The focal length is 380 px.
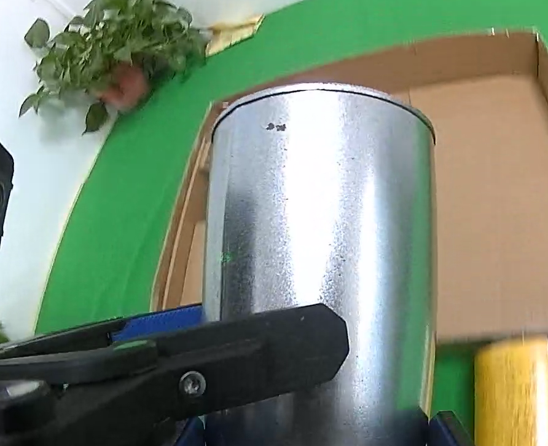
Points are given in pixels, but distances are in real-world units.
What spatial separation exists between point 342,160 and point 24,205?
1079mm

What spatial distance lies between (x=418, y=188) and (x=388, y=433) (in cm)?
7.2

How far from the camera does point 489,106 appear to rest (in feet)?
1.436

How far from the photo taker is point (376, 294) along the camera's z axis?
0.310 ft

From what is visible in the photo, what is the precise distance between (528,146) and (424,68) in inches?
7.75

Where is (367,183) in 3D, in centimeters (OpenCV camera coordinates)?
(2.5, -1.1, 10.0)

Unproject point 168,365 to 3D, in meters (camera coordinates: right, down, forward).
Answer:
(-0.021, 0.026, 0.066)

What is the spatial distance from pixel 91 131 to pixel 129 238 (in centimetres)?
58.0

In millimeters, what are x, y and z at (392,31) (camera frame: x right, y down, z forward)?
(215, -388, 647)

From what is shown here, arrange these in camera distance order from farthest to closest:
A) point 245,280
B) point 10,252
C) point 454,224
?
point 10,252 → point 454,224 → point 245,280

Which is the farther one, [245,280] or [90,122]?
[90,122]

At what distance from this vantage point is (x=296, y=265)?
96mm

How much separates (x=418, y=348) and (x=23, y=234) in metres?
1.083

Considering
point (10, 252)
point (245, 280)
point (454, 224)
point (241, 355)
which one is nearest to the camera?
point (241, 355)

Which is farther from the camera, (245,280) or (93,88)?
(93,88)

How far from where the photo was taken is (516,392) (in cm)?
20.3

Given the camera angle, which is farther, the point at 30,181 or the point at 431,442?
the point at 30,181

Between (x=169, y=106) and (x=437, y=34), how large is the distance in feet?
2.218

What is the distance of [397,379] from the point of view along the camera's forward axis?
92mm

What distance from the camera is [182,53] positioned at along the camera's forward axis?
1025 mm

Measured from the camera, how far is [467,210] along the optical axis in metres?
0.371

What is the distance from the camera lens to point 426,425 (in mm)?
98

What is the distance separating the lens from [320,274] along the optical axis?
0.094 m
